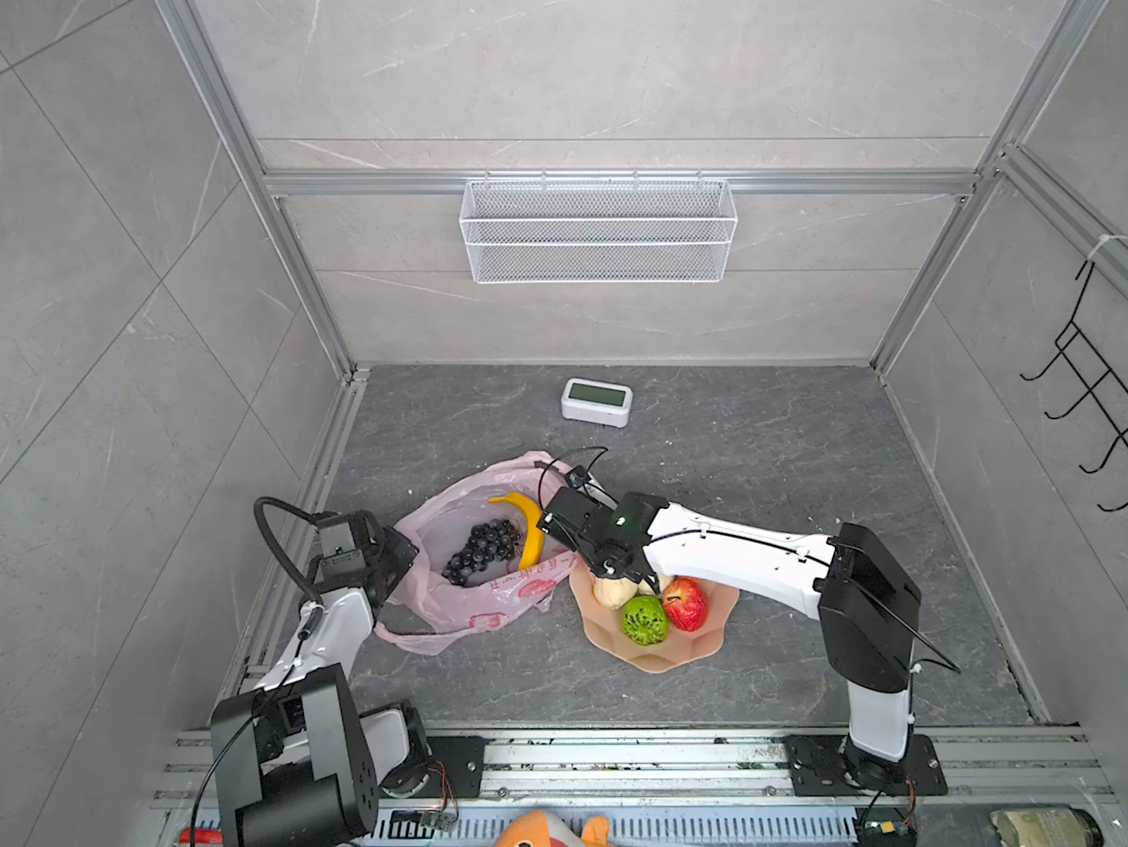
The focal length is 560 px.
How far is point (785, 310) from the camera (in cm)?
116.2
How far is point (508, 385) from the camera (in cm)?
119.9
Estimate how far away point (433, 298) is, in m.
1.14
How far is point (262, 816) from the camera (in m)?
0.40
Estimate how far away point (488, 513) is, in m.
0.99
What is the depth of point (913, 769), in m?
0.74
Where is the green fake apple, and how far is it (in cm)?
(646, 621), 80.7 cm
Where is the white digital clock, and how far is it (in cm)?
(583, 401), 110.8 cm
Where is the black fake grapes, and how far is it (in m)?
(491, 543), 0.906 m
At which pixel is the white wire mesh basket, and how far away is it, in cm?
(546, 237), 102.6 cm
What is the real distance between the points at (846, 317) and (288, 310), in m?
1.12
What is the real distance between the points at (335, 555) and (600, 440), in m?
0.55
